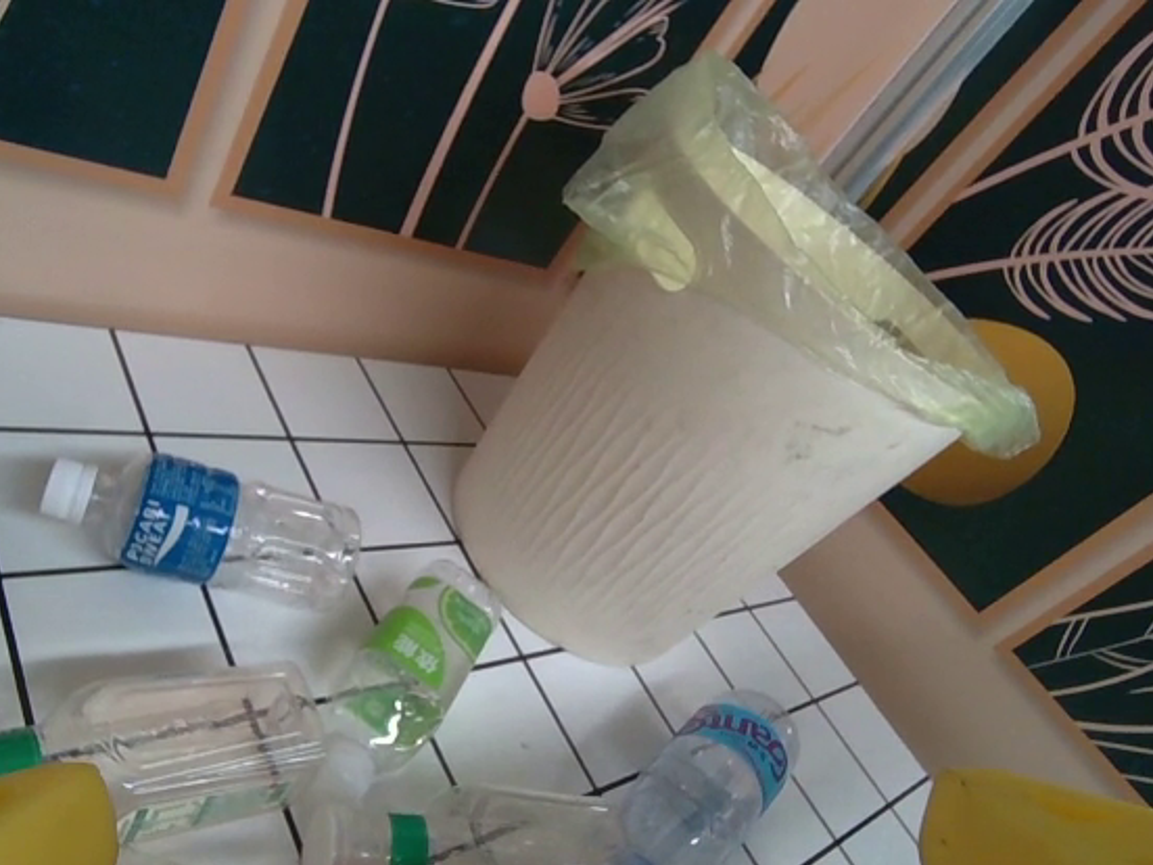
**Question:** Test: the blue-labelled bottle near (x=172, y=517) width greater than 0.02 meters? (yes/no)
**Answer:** yes

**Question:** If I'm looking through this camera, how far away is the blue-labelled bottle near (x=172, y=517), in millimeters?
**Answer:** Seen from the camera, the blue-labelled bottle near (x=172, y=517) lies at a depth of 412 millimeters.

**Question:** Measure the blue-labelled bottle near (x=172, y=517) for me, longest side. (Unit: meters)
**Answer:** At its longest, the blue-labelled bottle near (x=172, y=517) measures roughly 0.160 meters.

